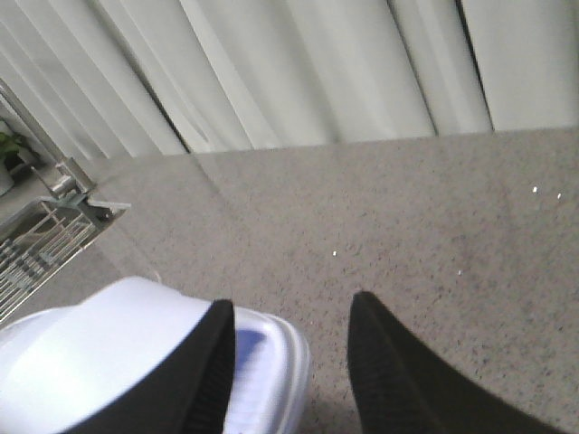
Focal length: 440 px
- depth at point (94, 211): 106.1 cm
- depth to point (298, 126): 73.2 cm
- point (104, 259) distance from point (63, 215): 46.3 cm
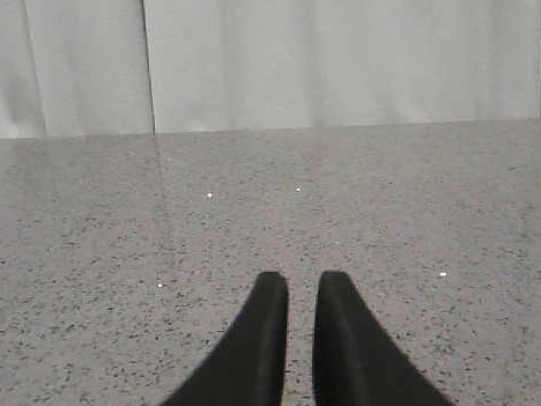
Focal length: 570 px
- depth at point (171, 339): 29.2 cm
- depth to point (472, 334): 27.7 cm
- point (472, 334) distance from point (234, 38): 39.9 cm
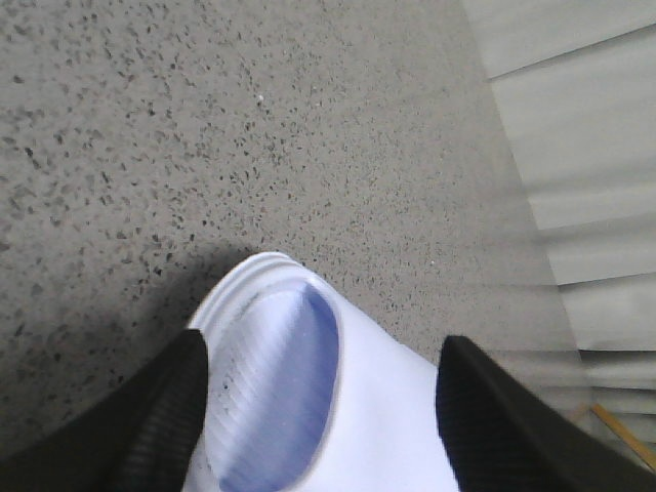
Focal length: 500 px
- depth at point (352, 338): 17.7 cm
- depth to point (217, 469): 14.6 cm
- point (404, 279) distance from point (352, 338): 14.2 cm
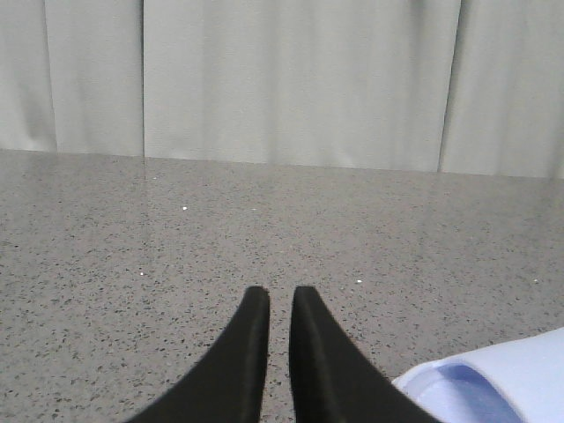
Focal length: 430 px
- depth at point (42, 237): 36.5 cm
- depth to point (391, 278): 33.8 cm
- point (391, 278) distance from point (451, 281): 4.7 cm
